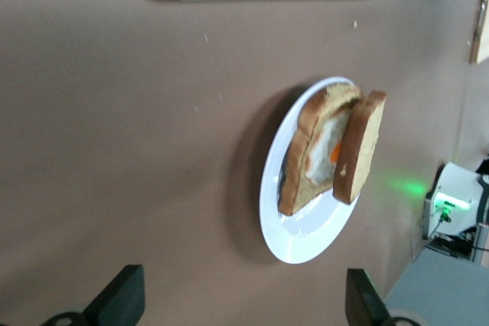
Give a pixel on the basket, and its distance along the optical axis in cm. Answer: not in frame
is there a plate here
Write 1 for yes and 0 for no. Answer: 1
